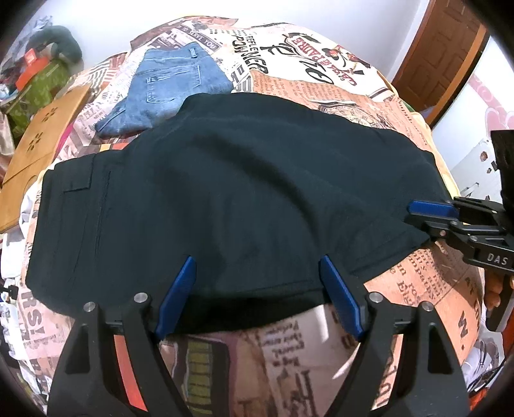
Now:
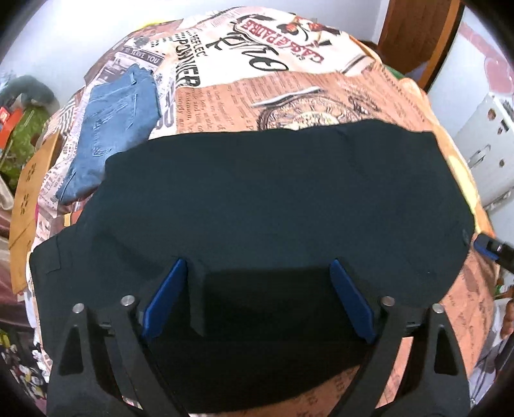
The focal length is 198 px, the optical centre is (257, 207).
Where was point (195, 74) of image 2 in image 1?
[263, 64]
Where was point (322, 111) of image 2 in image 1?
[359, 117]
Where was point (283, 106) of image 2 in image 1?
[331, 108]
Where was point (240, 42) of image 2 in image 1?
[290, 53]
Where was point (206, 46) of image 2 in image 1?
[260, 47]
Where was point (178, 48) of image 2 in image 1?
[235, 42]
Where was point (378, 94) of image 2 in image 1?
[395, 118]
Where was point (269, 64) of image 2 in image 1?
[320, 76]
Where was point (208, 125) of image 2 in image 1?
hidden
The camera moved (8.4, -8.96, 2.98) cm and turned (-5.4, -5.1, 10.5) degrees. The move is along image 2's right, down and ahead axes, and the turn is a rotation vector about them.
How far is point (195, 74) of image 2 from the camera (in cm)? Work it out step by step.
In image 1: (263, 64)
Lens distortion: too large to triangulate
Estimated depth: about 25.3 cm
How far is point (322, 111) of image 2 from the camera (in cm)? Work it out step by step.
In image 1: (359, 117)
Lens distortion: too large to triangulate
Estimated depth: about 22.0 cm
